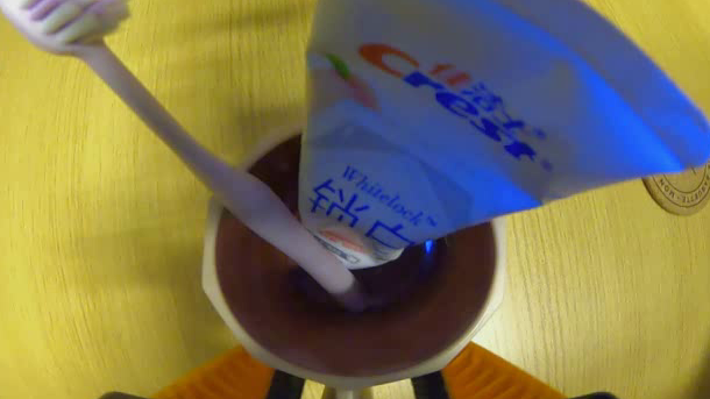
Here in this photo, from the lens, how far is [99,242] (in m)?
0.182

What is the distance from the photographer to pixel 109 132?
0.622 ft

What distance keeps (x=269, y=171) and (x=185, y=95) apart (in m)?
0.131

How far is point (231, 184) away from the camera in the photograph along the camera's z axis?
0.083 metres

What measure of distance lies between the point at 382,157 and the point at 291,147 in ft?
0.137

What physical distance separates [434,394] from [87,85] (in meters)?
0.270

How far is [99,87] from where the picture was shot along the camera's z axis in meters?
0.193

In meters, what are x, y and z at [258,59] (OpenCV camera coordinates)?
(-0.056, -0.090, 0.195)

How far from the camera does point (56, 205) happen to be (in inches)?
7.24

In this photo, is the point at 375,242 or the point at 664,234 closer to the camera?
the point at 375,242

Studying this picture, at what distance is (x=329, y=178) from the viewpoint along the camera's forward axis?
77 millimetres

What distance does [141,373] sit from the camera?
0.173 metres

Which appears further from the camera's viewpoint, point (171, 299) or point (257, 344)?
point (171, 299)

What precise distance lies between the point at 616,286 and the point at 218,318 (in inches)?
8.96

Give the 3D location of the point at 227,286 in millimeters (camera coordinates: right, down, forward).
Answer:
(-33, 27, 92)

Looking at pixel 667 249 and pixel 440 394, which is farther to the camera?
pixel 667 249

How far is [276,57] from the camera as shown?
0.641ft

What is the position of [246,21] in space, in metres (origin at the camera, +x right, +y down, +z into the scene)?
(-0.068, -0.122, 0.198)

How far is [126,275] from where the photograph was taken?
0.181 m

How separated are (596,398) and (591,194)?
0.506ft

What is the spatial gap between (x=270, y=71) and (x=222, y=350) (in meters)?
0.177
